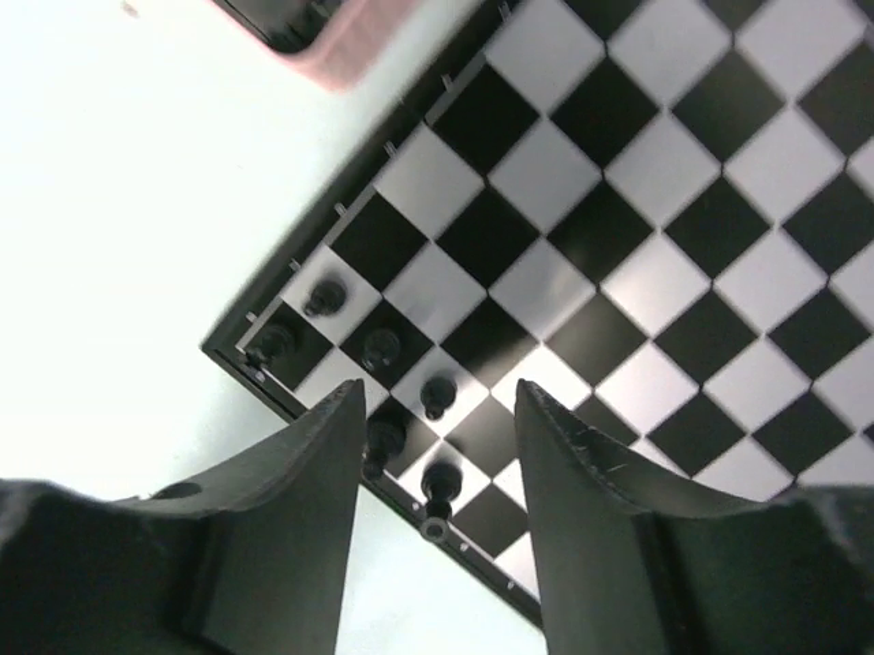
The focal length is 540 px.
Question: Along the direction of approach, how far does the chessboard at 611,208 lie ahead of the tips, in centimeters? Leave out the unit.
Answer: 8.8

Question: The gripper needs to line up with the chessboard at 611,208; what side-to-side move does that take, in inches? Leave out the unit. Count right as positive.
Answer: 2.6

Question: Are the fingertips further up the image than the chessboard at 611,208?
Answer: no

